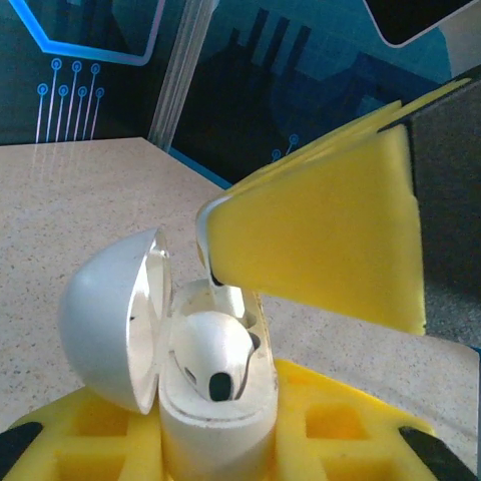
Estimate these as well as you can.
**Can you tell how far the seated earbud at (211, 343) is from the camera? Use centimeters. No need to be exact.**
The seated earbud at (211, 343) sits about 6 centimeters away.

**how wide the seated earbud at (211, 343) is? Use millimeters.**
Just about 12 millimeters.

